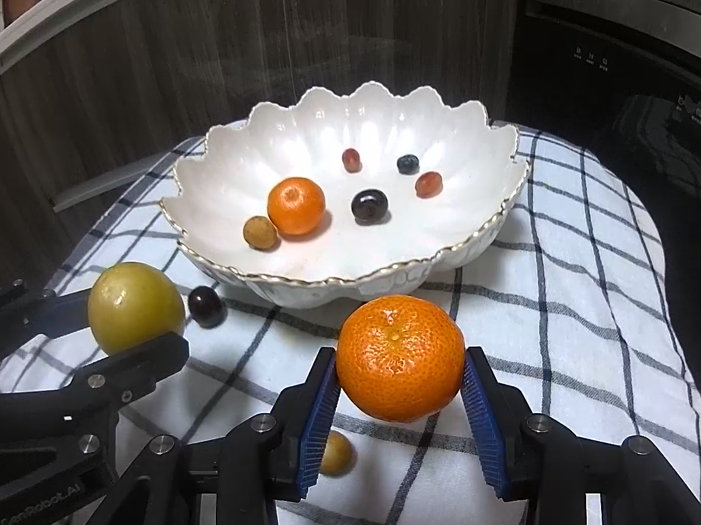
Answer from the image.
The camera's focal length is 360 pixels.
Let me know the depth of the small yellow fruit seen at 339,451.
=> Roughly 14.6 centimeters from the viewpoint.
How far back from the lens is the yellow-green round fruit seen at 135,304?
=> 11.0 centimeters.
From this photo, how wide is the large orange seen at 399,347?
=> Just about 4.1 centimeters.
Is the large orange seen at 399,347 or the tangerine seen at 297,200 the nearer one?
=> The large orange, I think.
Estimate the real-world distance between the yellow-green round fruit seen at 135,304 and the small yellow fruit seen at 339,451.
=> It's about 11.0 centimeters.
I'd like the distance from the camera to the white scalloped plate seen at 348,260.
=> Somewhere near 25.3 centimeters.
